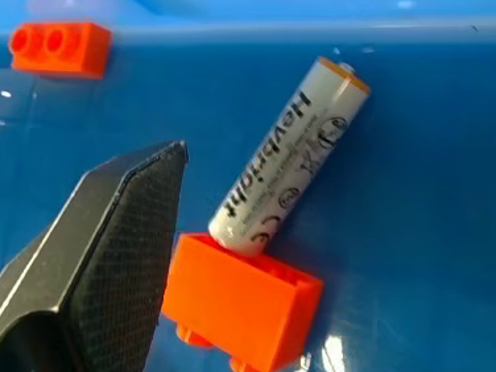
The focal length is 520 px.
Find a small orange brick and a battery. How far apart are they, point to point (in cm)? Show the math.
Small orange brick: at (240, 302), depth ≈ 12.1 cm
Battery: at (292, 158), depth ≈ 12.7 cm
Difference across the image ≈ 3.5 cm
Depth difference = 12.7 - 12.1 = 0.6 cm
Total distance = √(difference across the image² + depth difference²) = √(3.5² + 0.6²) = 3.6 cm
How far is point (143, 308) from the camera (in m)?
0.076
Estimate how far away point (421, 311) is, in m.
0.117
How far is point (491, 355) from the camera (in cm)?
10.7
